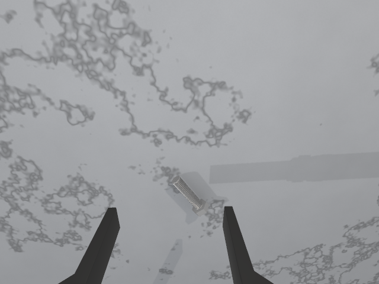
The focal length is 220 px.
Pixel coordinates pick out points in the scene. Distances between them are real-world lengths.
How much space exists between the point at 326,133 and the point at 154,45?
14.1 centimetres

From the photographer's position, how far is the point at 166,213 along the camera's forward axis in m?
0.191

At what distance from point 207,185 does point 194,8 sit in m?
0.127

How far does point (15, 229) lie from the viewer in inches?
7.40

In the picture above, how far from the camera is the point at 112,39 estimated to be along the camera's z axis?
12.8cm

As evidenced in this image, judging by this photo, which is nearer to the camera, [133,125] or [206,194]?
[133,125]

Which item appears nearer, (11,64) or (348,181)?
(11,64)

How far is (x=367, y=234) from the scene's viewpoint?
0.729 ft

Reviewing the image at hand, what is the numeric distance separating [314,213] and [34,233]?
0.256 meters

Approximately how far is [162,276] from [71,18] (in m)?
0.242

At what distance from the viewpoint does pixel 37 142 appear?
0.504ft

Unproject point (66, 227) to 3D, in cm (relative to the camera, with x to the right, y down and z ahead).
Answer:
(-10.9, 7.6, 19.1)

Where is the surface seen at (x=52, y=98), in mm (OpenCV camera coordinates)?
(-89, -28, 141)

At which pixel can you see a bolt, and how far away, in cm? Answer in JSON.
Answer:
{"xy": [188, 193], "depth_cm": 17.2}

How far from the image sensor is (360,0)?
0.421 ft

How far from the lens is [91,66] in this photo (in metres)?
0.134

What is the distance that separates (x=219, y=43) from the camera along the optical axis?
133 mm

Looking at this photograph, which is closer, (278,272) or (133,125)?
(133,125)
